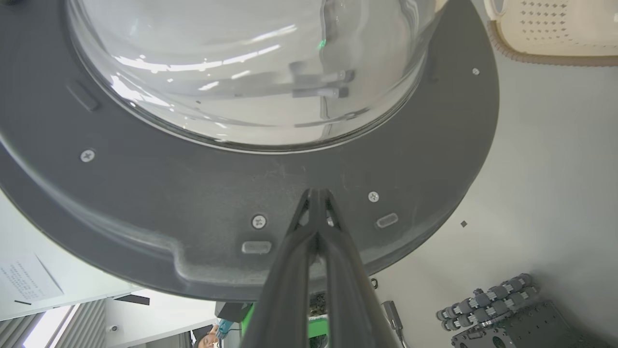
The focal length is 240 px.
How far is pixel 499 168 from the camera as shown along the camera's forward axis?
1.714 feet

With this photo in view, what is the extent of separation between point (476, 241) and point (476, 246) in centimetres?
1.4

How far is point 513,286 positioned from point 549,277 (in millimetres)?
70

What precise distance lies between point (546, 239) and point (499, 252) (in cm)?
11.6

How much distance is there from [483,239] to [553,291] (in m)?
0.174

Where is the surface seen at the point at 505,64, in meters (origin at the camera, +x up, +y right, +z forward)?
(0.272, 0.412, 0.481)

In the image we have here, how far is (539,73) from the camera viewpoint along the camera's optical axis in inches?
16.22

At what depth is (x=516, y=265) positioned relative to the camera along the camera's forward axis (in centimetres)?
49.4

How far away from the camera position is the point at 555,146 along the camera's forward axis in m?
0.401

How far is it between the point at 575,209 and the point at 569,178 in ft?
0.173

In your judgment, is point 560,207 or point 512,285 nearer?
point 560,207

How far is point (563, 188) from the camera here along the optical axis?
395mm

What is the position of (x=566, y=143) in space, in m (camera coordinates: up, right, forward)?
(0.086, 0.438, 0.383)

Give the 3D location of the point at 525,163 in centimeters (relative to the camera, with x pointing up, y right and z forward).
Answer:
(6.0, 43.4, 46.2)

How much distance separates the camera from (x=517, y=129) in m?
0.471

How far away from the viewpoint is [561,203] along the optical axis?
1.308ft

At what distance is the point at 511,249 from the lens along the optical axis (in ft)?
1.666

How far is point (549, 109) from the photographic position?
0.405 m

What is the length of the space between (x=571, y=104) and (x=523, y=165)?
134mm
